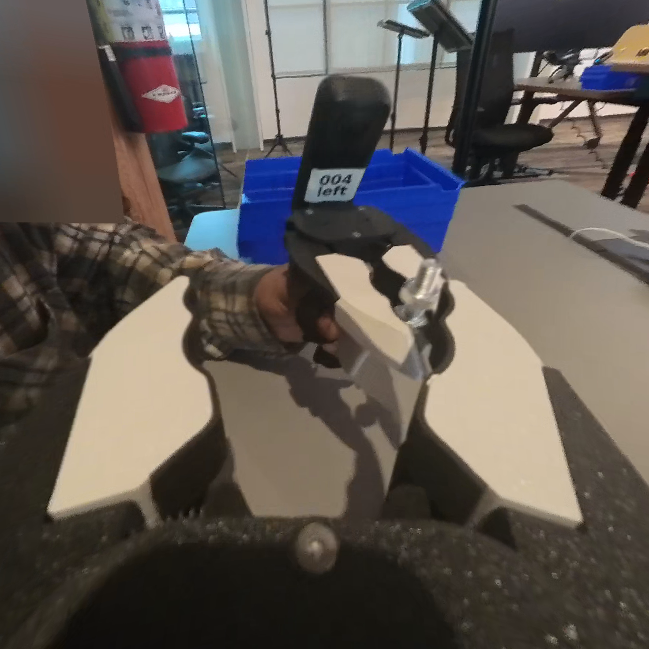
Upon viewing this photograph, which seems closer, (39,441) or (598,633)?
(598,633)

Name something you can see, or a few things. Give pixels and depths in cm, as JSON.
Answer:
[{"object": "bolt", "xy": [421, 293], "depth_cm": 17.1}]

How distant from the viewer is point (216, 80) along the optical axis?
3.883 m

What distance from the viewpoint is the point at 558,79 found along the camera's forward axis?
2294 mm

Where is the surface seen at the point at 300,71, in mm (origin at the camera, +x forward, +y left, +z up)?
(4309, 296, 3227)

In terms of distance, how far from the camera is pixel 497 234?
0.549 metres

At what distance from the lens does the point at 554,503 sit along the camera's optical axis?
0.202 ft

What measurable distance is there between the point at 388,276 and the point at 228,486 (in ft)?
0.598

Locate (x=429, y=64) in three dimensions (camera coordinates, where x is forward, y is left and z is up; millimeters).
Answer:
(4344, -1342, 3332)

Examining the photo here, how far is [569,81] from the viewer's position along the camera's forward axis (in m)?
2.183

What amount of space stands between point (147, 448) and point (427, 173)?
56.3 centimetres

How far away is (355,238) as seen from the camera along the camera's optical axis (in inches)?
8.96

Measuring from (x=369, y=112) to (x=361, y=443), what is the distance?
0.228m

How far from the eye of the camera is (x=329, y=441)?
0.280 metres

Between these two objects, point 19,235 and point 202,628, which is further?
point 19,235

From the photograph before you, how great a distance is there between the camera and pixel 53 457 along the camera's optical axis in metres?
0.065

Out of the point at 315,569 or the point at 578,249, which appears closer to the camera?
the point at 315,569

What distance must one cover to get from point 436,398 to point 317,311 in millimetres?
140
